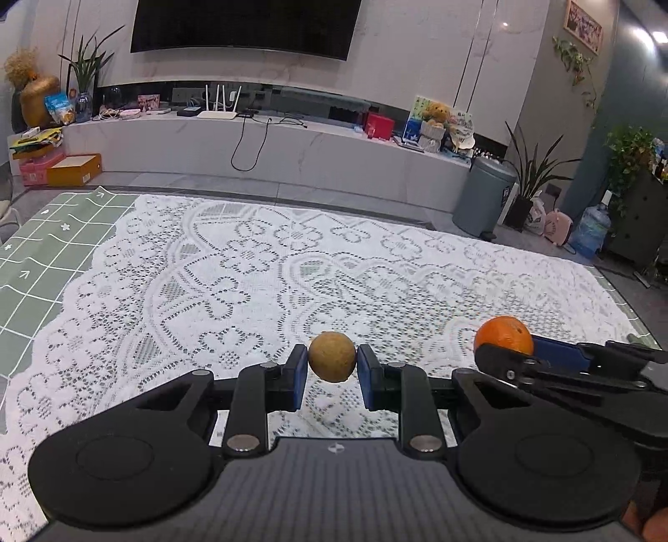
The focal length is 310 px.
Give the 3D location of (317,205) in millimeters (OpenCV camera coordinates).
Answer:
(-90, -344, 1433)

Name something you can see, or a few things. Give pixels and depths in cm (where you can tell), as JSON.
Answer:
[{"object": "white lace cloth", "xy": [259, 267]}, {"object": "green gridded cover", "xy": [37, 249]}, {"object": "small round brownish-yellow fruit", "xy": [332, 356], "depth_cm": 14.6}]

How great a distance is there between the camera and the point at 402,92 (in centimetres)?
152.4

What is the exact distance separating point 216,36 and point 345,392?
68.78 inches

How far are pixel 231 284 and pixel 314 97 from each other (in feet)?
5.387

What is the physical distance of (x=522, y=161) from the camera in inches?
67.25

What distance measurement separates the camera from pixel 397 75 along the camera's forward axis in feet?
4.778

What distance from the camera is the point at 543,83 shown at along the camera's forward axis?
1.441 m

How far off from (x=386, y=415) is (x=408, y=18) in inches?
74.05

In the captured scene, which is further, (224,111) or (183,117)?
(224,111)

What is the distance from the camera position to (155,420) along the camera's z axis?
0.199ft

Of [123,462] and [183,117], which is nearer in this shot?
[123,462]

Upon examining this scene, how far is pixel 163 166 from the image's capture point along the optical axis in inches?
55.00

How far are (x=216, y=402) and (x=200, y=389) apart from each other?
11 millimetres

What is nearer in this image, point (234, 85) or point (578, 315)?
point (578, 315)

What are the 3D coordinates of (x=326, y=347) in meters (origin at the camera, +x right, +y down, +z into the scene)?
(-0.005, 0.033, 0.148)

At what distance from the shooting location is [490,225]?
1538 millimetres

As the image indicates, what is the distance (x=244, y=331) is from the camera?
0.817 feet
